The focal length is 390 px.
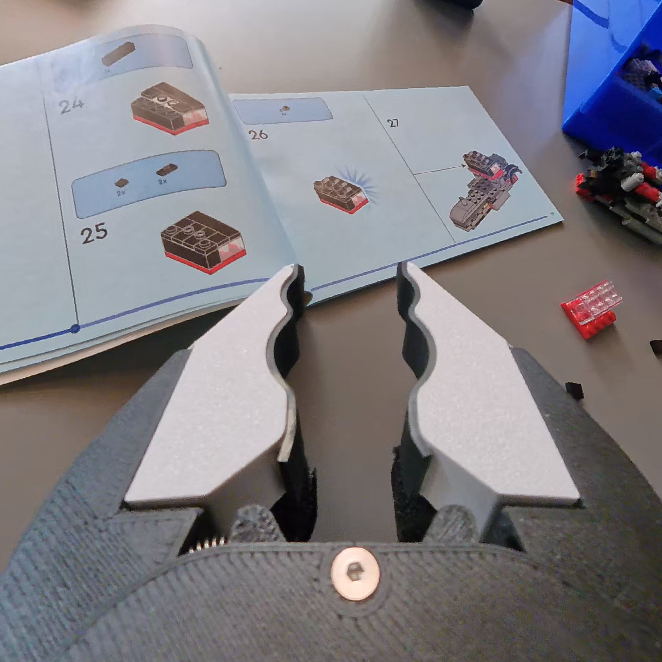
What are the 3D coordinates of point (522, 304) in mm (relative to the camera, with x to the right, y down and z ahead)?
(109, -15, 213)

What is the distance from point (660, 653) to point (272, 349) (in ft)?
0.26

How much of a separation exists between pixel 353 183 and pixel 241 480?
17.8 cm

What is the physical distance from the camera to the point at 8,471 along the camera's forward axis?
0.13 m

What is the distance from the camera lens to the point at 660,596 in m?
0.05

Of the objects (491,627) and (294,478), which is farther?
(294,478)

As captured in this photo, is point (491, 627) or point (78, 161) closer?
point (491, 627)

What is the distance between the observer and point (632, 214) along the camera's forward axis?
0.26 m

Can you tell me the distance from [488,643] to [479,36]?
41.0cm

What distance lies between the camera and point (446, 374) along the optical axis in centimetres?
8.6

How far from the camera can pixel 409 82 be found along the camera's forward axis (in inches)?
10.22

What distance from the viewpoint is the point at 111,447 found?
2.95 inches

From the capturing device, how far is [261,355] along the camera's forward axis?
0.09 m

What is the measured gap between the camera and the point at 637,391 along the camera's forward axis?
0.701 ft

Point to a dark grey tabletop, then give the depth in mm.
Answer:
(342, 6), 271 mm

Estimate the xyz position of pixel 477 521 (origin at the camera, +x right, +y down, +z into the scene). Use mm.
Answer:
(25, 31, 65)

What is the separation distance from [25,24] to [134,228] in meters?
0.14
